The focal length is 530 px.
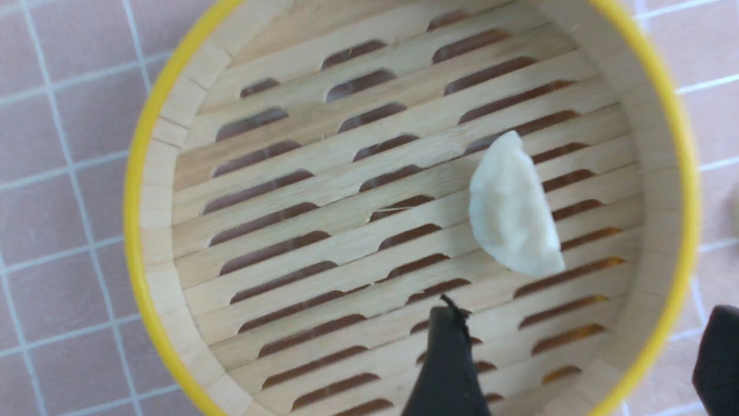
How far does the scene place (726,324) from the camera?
4.19 inches

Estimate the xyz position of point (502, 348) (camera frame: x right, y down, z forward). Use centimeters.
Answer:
(5.8, 6.2, 23.5)

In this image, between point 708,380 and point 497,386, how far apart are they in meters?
0.136

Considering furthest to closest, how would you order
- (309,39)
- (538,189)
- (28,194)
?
1. (28,194)
2. (309,39)
3. (538,189)

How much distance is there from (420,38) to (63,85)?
17.5 cm

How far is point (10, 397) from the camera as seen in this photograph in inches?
10.75

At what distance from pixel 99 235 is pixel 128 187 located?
2.87 inches

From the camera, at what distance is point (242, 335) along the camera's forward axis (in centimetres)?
24.1

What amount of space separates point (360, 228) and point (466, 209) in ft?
0.154

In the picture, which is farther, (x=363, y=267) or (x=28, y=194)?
(x=28, y=194)

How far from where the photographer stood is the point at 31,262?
271mm

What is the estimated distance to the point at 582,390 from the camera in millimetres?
223

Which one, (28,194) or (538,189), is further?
(28,194)

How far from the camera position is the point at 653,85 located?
0.205 m

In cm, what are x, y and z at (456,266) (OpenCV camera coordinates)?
(3.8, 2.6, 23.4)

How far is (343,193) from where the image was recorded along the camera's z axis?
0.235m

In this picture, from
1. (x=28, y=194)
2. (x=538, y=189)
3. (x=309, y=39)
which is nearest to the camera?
(x=538, y=189)

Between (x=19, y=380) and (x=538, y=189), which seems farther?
(x=19, y=380)

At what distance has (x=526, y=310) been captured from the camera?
233 mm

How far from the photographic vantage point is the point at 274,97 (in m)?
0.232

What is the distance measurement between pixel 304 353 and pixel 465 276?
0.263 ft

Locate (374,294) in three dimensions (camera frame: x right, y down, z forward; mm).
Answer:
(2, 38, 238)

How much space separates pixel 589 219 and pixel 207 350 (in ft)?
0.577
